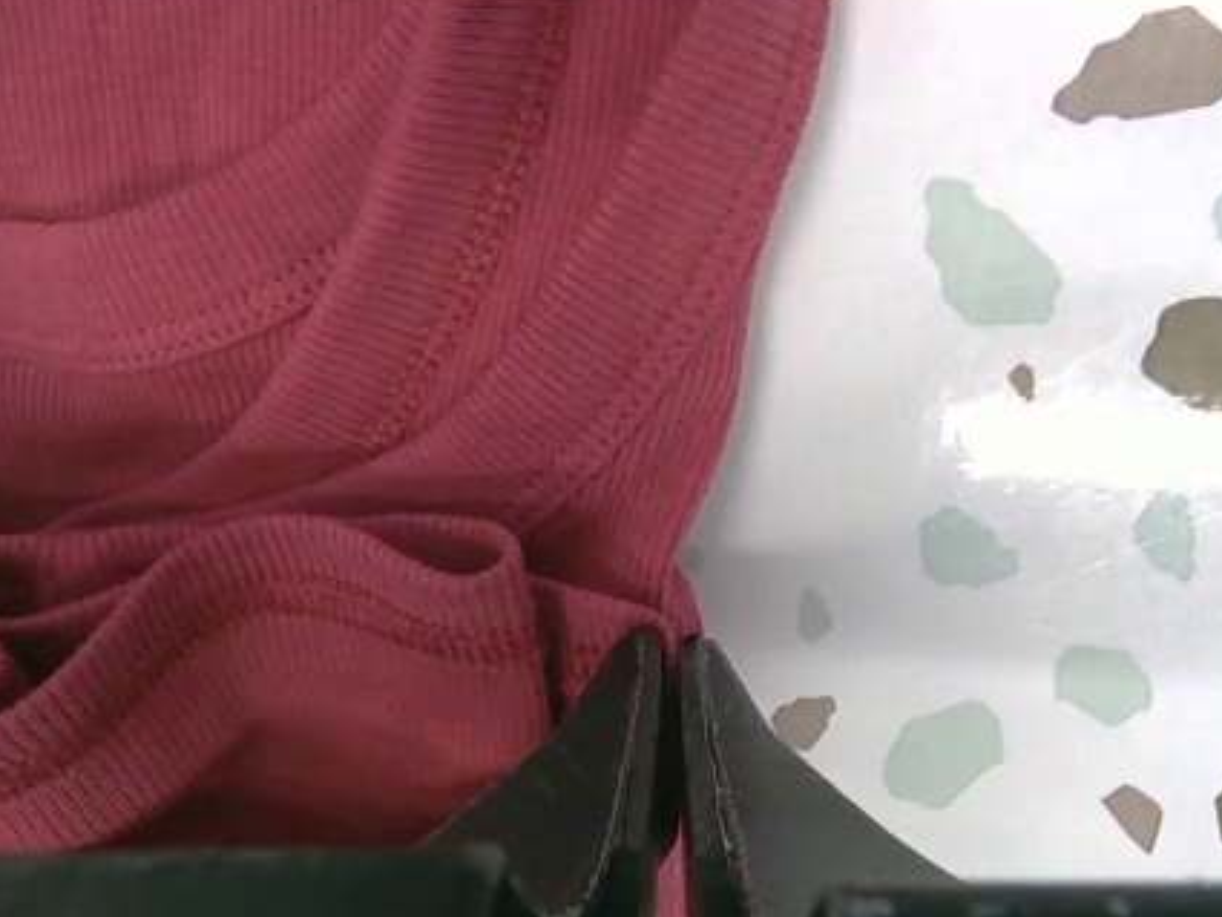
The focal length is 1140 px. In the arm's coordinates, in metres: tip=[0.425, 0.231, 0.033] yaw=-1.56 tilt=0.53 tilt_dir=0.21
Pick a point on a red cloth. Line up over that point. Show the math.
Red cloth: at (251, 208)
Going straight down, the gripper lands at: (687, 603)
Gap right in the picture ≈ -0.054 m
Gap up in the picture ≈ 0.057 m
Picture right, in the arm's axes = (cos(yaw), sin(yaw)) = (cos(-1.56), sin(-1.56)) = (0.011, -1.000)
Picture up, in the arm's axes = (-sin(yaw), cos(yaw)) = (1.000, 0.011)
Move = gap right × picture right + gap up × picture up = -0.054 × (0.011, -1.000) + 0.057 × (1.000, 0.011) = (0.056, 0.055) m
New position = tip + move = (0.425, 0.231) + (0.056, 0.055) = (0.481, 0.286) m
Distance to move = √(0.056² + 0.055²) = 0.078 m
Already lined up (within 0.02 m)? 0.078 ≥ 0.02, so no
